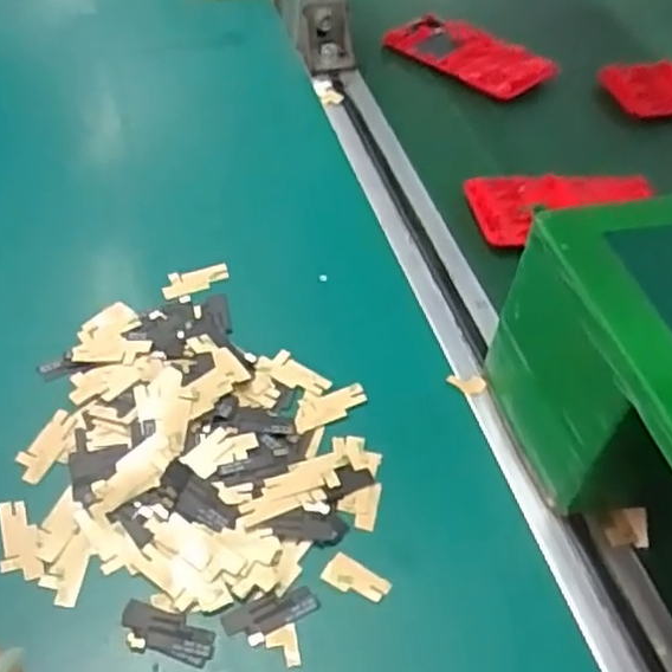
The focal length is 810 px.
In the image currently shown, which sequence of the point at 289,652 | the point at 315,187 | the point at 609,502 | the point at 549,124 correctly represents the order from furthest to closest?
the point at 315,187
the point at 549,124
the point at 609,502
the point at 289,652

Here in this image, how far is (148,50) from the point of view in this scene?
2.469ft

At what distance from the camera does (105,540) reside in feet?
1.141

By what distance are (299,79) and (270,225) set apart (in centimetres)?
21.2

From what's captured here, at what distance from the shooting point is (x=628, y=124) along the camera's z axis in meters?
0.612

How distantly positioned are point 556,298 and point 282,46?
38.5cm

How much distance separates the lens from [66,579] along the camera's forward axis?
1.100ft

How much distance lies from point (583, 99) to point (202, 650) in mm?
467

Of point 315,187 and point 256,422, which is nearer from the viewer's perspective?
point 256,422

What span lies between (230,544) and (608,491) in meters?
0.171

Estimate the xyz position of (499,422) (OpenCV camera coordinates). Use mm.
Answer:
(80, 45, 412)

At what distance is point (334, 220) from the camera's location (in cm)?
80.3

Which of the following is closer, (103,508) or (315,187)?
(103,508)

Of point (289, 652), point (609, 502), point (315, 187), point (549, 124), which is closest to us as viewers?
point (289, 652)

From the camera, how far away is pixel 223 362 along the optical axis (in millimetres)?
410

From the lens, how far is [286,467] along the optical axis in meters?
0.377

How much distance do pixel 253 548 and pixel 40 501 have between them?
10.2cm

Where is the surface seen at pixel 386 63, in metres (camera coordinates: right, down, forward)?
(0.035, -0.208, 0.643)

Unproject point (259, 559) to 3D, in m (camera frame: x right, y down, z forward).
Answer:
(-0.035, 0.099, 0.348)

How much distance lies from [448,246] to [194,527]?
237mm

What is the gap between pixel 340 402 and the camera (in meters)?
0.407

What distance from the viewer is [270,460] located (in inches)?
14.95
